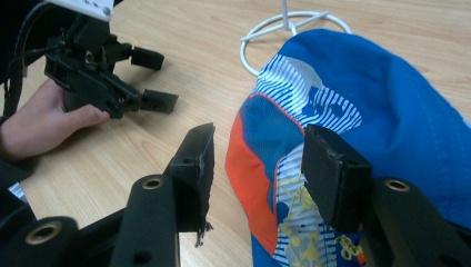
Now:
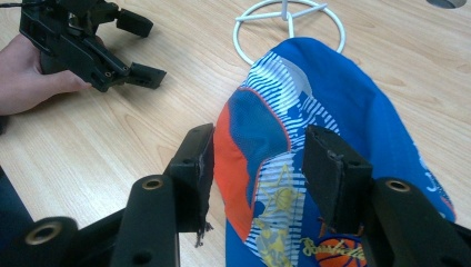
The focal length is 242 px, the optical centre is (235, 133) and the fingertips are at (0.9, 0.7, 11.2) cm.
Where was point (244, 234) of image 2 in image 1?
[272, 246]
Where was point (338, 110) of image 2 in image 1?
[355, 92]
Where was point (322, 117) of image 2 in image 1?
[338, 105]
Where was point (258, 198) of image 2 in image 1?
[279, 199]
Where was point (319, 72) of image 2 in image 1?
[327, 60]
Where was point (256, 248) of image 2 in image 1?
[286, 261]
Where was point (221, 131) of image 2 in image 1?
[235, 140]
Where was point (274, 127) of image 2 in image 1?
[289, 127]
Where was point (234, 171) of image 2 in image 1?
[254, 180]
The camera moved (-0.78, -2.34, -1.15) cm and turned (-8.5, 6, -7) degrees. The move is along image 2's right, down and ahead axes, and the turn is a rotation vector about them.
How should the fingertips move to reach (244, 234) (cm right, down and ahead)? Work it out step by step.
In image 1: (272, 246)
Lens distortion: small
Without the rotation = (272, 246) rotated by (8.5, -6, 7) degrees = (234, 206)
Shift in y = 206 - 234 = -28 px
Pixels from centre = 206 - 133 = 73 px
Depth = (focal length * move down - pixels from centre * move ahead) / shift = (242 * (-2.34) - 73 * (-1.15)) / (-28) = (-566.28 - (-83.95)) / (-28) = -482.33 / (-28) = 17.2 cm
Right of the camera = (x - centre x) * depth / focal length = (244 - 235) * 17.2 / 242 = 0.6 cm
Down from the camera = (y - centre y) * depth / focal length = (234 - 133) * 17.2 / 242 = 7.2 cm
Offset = (right, down, depth) - fingertips = (0.6, 7.2, 17.2) - (0.9, 0.7, 11.2) = (-0.3, 6.5, 6.0) cm
Between the fingers? no
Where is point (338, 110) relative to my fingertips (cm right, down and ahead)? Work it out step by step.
In image 1: (355, 92)
Lens distortion: small
Without the rotation = (355, 92) rotated by (8.5, -6, 7) degrees = (334, 70)
Shift in y = 70 - 110 = -40 px
Pixels from centre = 70 - 133 = -63 px
Depth = (focal length * move down - pixels from centre * move ahead) / shift = (242 * (-2.34) - (-63) * (-1.15)) / (-40) = (-566.28 - 72.45) / (-40) = -638.73 / (-40) = 16.0 cm
Right of the camera = (x - centre x) * depth / focal length = (338 - 235) * 16.0 / 242 = 6.8 cm
Down from the camera = (y - centre y) * depth / focal length = (110 - 133) * 16.0 / 242 = -1.5 cm
Offset = (right, down, depth) - fingertips = (6.8, -1.5, 16.0) - (0.9, 0.7, 11.2) = (5.9, -2.2, 4.8) cm
Between the fingers? no
